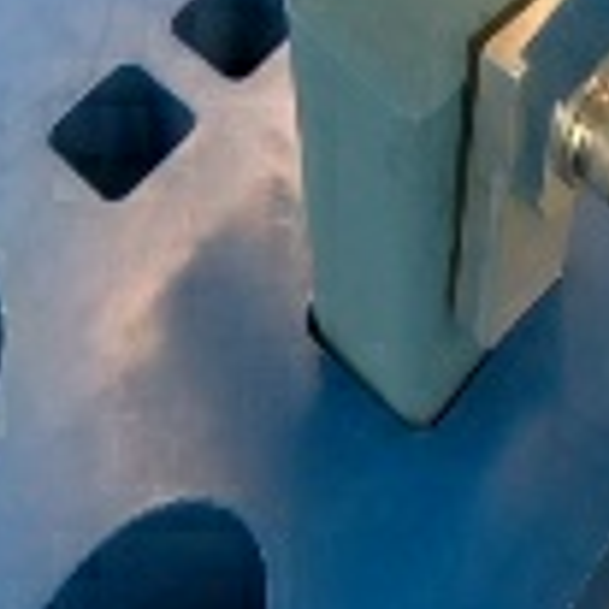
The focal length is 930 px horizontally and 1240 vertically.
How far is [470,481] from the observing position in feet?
0.489

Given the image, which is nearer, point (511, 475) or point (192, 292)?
point (511, 475)

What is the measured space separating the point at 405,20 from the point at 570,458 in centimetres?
6.2

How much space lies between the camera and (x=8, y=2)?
8.43 inches

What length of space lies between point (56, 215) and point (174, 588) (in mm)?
59

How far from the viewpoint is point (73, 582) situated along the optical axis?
14.7 centimetres

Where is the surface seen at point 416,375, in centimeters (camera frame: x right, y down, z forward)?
(1.8, 0.9, 14.7)

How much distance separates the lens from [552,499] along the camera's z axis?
0.146 metres

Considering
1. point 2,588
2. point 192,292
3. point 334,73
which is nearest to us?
point 334,73

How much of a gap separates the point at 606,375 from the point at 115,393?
3.32 inches

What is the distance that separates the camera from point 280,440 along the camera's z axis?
15.6 cm

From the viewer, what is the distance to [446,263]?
5.30 inches

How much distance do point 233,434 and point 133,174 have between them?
0.078 meters

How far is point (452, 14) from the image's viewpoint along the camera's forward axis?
0.398 ft

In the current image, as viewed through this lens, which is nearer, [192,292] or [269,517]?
[269,517]

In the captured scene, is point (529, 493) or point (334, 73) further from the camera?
point (529, 493)

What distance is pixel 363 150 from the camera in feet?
0.410

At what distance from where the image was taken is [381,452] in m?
0.153

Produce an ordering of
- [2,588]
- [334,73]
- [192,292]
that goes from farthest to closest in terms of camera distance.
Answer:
[192,292] → [2,588] → [334,73]

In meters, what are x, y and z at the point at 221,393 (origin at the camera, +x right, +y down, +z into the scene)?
(-0.014, 0.012, 0.161)

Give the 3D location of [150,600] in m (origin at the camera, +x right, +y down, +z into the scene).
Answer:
(-0.027, 0.039, 0.163)

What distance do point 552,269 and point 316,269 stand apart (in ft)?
0.126

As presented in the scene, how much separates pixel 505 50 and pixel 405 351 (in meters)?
0.043
